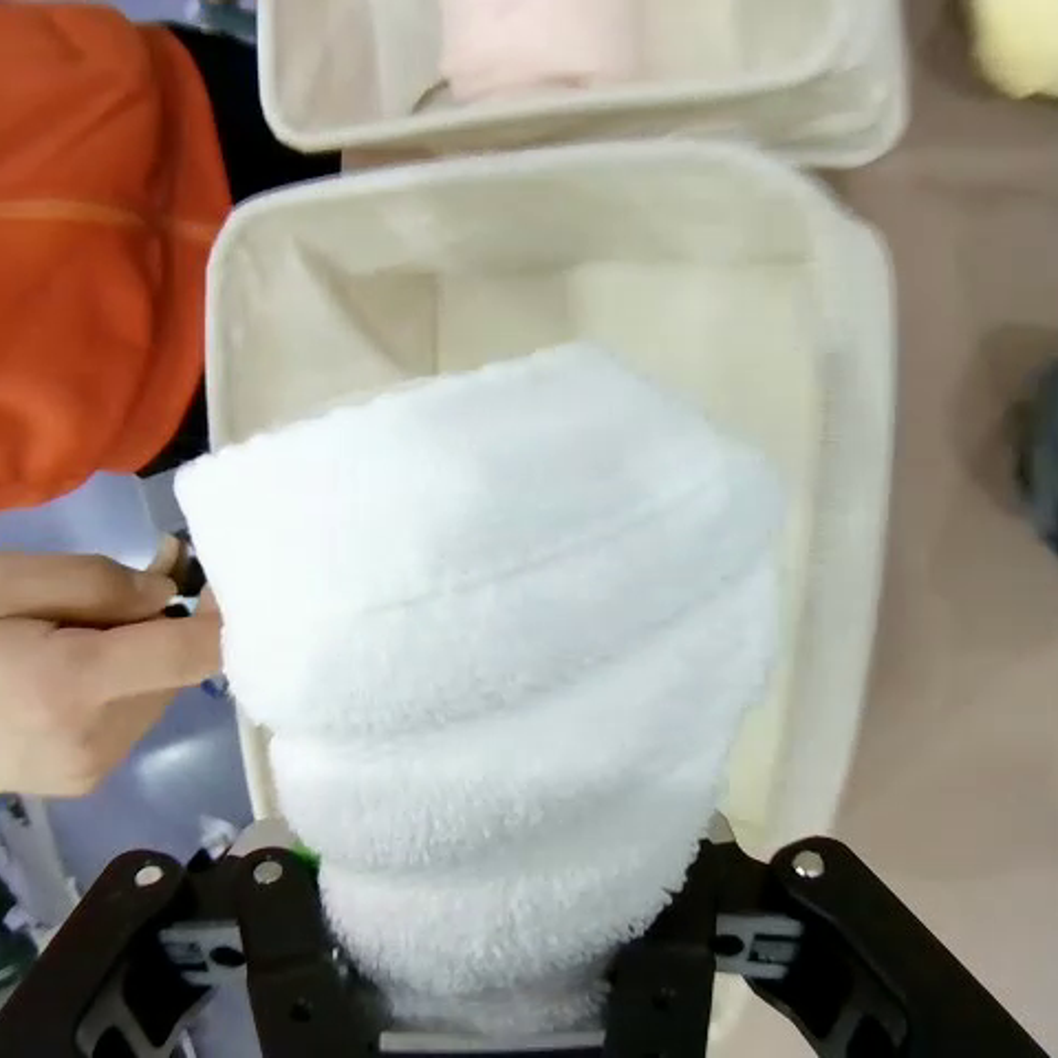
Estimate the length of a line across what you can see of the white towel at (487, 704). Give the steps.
True span: about 6.7 cm
Endpoints: (272, 765), (777, 623)
Span in the image = sqrt((777 - 272)^2 + (765 - 623)^2) = 525 px
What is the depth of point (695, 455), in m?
0.091
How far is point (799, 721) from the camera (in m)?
0.191
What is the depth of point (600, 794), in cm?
8.8
